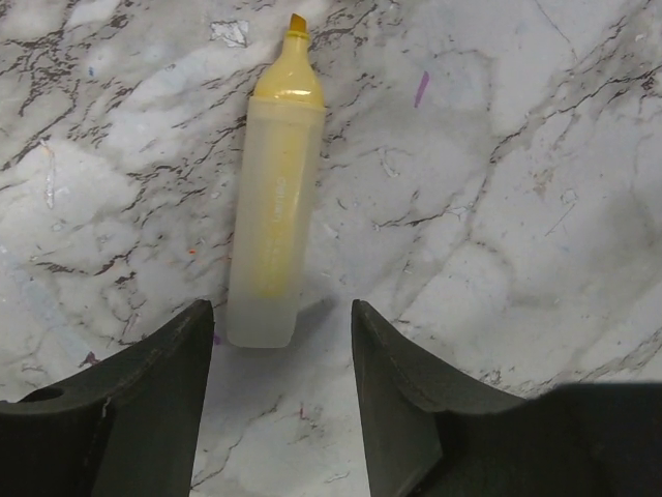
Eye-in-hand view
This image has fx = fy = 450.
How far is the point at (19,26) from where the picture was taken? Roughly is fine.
The camera is 12 centimeters from the point at (19,26).
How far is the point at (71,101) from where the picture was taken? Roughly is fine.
The camera is 13 centimeters from the point at (71,101).
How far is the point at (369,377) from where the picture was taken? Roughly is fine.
The camera is 11 centimeters from the point at (369,377).
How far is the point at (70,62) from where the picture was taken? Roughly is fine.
The camera is 12 centimeters from the point at (70,62).
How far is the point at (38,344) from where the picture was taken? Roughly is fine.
The camera is 14 centimeters from the point at (38,344).
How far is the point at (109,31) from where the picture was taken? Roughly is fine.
The camera is 12 centimeters from the point at (109,31).
